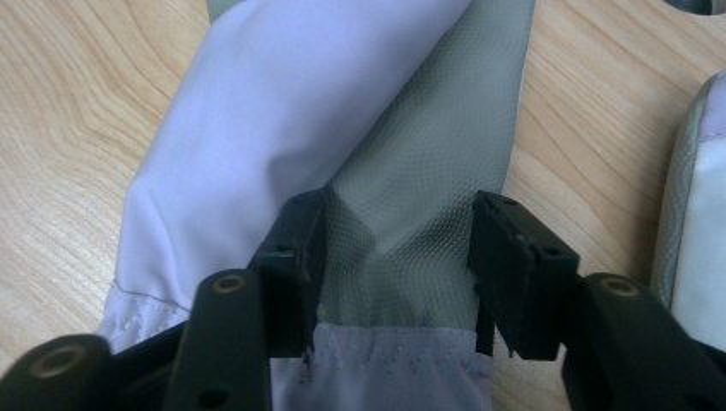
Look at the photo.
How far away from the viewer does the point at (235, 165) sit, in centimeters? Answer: 7.9 cm
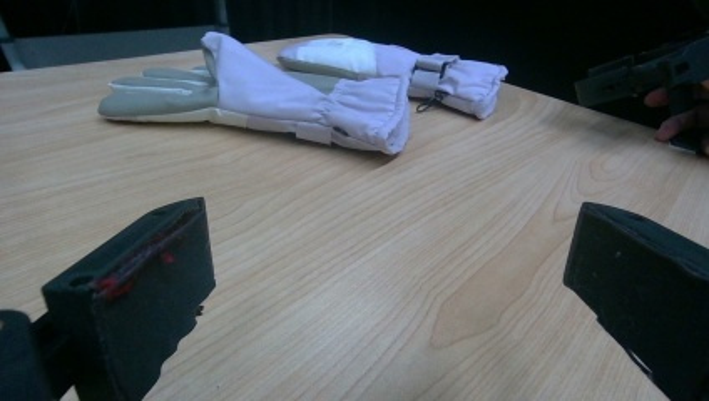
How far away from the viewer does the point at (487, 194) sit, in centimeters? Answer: 24.1 cm
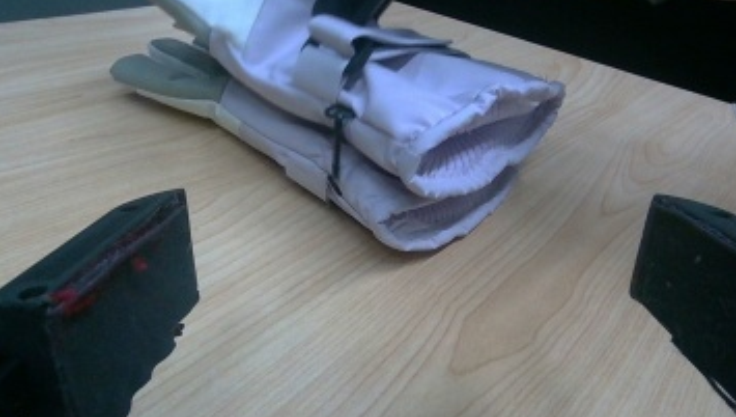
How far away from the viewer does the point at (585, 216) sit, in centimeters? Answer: 22.3 cm
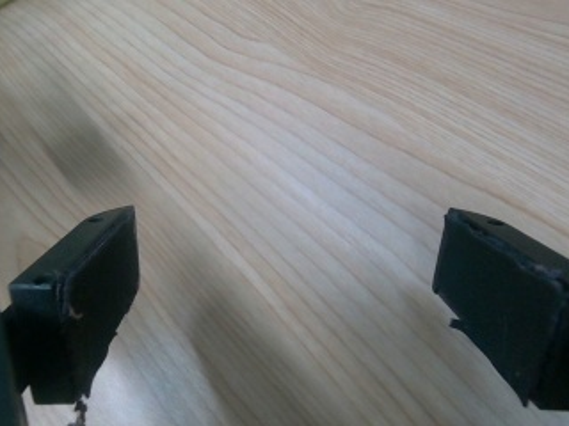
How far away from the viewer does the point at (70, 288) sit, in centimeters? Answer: 5.9 cm
